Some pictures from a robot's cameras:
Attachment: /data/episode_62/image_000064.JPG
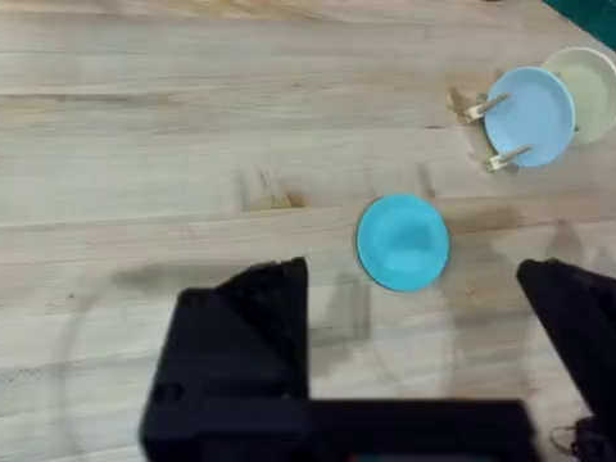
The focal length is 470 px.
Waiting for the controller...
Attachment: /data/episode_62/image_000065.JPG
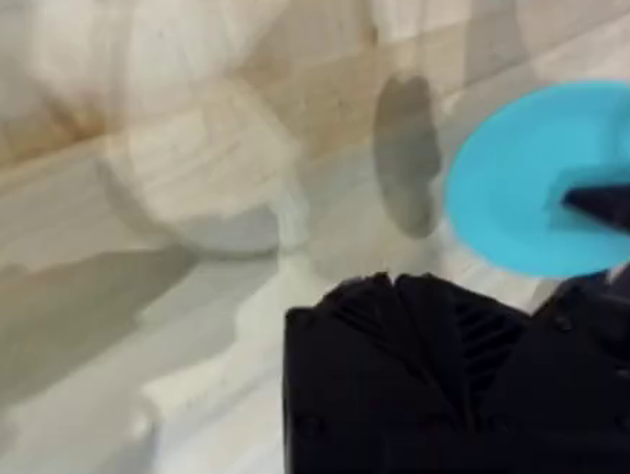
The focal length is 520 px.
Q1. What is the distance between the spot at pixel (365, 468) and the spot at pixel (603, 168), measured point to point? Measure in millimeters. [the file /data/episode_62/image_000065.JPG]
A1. 174 mm

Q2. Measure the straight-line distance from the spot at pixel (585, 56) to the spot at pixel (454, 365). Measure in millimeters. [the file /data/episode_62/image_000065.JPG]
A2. 369 mm

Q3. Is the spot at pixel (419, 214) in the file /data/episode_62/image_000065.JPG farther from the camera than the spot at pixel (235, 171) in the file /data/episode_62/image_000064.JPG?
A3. no

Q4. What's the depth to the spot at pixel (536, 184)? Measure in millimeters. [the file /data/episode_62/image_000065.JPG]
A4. 225 mm

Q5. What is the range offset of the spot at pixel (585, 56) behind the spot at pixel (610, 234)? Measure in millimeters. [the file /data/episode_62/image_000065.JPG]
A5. 177 mm

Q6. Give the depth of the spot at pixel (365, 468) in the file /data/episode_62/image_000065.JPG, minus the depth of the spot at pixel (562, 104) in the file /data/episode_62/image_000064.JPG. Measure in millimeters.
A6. -233 mm

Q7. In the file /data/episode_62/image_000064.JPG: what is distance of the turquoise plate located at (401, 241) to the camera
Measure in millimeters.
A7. 327 mm

